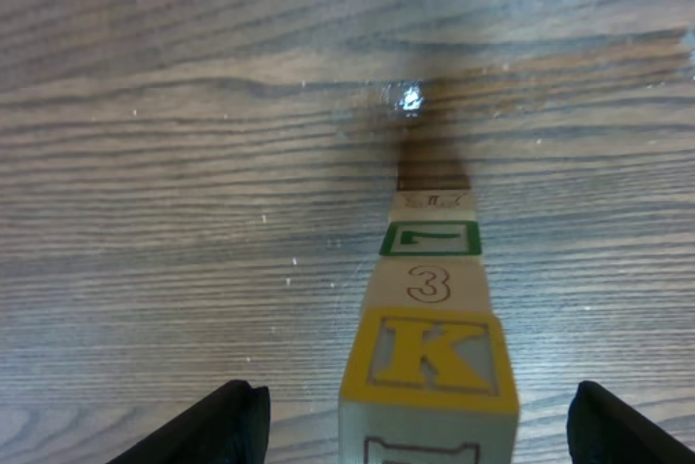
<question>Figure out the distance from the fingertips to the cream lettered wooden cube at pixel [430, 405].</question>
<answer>approx. 2.2 cm</answer>
